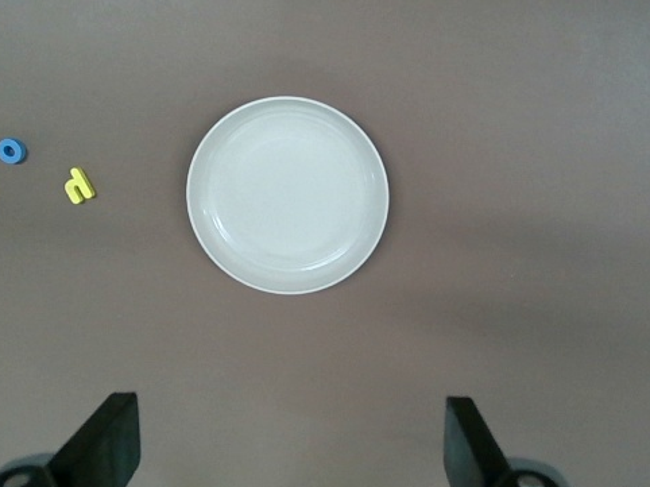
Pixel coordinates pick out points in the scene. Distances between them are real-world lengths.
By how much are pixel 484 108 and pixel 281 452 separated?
450mm

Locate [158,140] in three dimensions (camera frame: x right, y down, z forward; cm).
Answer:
(-16.8, -10.4, 52.5)

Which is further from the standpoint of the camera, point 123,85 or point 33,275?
point 33,275

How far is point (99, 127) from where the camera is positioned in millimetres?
523

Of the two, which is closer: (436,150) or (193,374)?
(436,150)

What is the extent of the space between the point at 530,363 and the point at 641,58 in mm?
333

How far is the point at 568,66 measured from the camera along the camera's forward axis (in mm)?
488

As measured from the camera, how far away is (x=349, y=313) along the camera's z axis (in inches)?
22.54

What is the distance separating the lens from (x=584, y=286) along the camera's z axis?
554 mm

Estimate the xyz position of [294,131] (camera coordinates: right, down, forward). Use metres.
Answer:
(-0.030, -0.110, 0.510)

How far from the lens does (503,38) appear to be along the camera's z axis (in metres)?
0.483

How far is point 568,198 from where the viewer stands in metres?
0.526

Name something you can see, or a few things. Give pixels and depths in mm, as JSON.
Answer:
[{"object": "beige plate", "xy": [287, 194], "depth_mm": 532}]

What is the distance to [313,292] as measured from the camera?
56.7 centimetres

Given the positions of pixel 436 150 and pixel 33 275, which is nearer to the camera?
pixel 436 150

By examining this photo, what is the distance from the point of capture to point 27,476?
0.111 metres

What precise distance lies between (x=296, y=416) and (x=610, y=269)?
382 mm

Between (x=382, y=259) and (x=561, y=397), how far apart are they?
26.3cm
